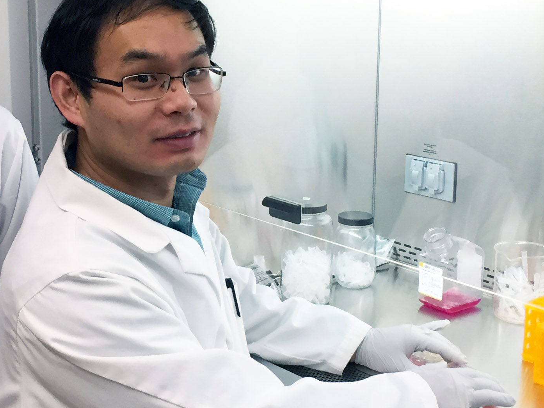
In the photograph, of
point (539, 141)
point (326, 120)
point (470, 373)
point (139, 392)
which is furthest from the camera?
point (326, 120)

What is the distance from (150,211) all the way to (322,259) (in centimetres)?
63

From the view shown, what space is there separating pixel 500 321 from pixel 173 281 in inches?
27.5

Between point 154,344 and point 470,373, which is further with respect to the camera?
point 470,373

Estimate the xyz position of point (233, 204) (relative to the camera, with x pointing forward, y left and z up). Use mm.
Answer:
(2213, 91, -1)

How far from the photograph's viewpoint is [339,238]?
196 cm

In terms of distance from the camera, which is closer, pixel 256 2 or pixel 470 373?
pixel 470 373

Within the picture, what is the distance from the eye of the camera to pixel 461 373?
1309 millimetres

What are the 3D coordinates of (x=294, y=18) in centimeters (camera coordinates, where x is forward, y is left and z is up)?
(202, -5, 39)

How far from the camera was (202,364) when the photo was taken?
1.08m

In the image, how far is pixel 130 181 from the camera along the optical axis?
1.29m

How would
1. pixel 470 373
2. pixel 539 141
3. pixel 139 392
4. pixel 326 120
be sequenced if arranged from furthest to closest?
pixel 326 120 → pixel 539 141 → pixel 470 373 → pixel 139 392

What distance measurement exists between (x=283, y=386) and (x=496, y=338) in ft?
1.95

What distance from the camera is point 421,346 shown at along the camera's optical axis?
1.48 metres

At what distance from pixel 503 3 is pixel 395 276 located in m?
0.57

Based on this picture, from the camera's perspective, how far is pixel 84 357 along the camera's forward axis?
105 cm

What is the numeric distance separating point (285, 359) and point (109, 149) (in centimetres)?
48

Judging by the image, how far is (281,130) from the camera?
2.11 metres

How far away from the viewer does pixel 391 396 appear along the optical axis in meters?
1.20

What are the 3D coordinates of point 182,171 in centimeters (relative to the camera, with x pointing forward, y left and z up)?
(125, 12, 4)

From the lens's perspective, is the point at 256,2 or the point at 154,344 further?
the point at 256,2

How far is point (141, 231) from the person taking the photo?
118cm

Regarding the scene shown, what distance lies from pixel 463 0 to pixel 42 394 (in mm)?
1077
